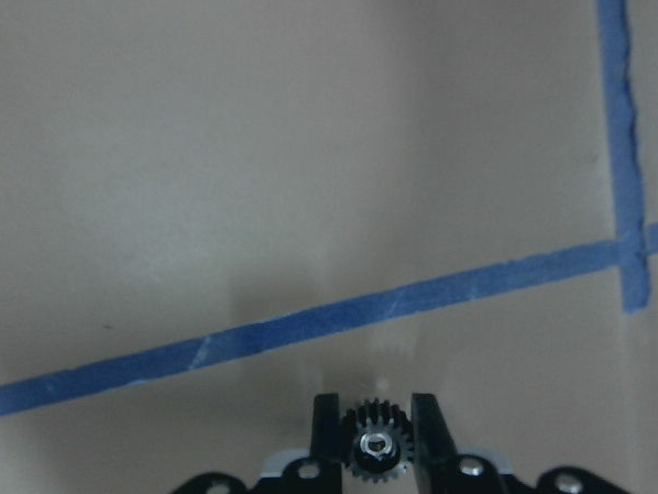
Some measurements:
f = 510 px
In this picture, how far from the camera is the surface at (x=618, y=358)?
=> 169 millimetres
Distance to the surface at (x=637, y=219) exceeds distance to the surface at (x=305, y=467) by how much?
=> 45 millimetres
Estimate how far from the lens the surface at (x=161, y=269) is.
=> 153 millimetres
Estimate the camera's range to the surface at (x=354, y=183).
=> 150 millimetres
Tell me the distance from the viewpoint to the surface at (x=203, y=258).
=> 153 millimetres
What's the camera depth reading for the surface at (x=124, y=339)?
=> 158 millimetres
